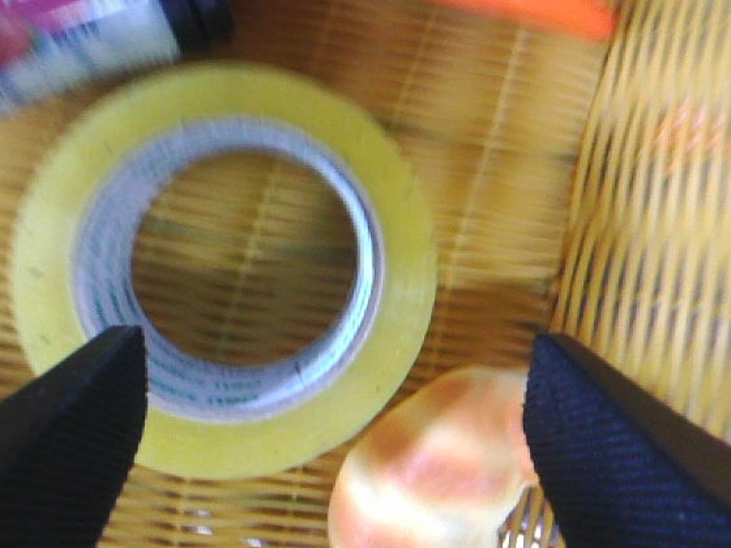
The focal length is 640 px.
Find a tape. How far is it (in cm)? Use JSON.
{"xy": [222, 420], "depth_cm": 17.2}
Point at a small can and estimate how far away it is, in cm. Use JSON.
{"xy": [75, 3], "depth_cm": 17.1}
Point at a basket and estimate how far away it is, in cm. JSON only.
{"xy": [588, 170], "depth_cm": 23.2}
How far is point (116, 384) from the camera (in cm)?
9.8
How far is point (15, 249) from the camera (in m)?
0.169
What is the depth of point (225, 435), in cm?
17.2
